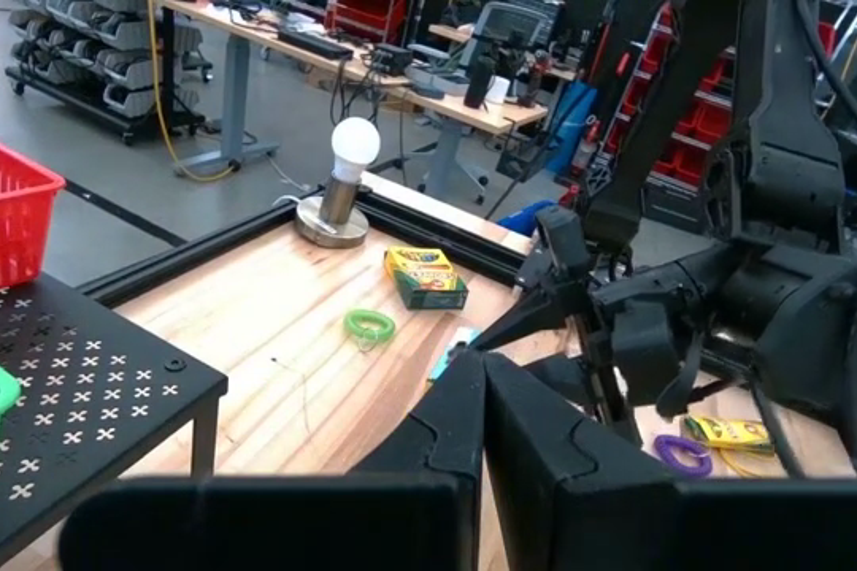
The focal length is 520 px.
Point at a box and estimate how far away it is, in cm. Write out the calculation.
Position in the image: (419, 268)
Edge pixels: (391, 277), (459, 277)
Span in pixels = 459 − 391 = 68 px
Actual span ≈ 8.1 cm
Distance = focal length × actual span / span in pixels = 520 × 8.1 / 68 = 61.9 cm
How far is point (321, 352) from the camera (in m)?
0.484
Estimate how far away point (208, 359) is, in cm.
44.2
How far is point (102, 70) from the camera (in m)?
2.501
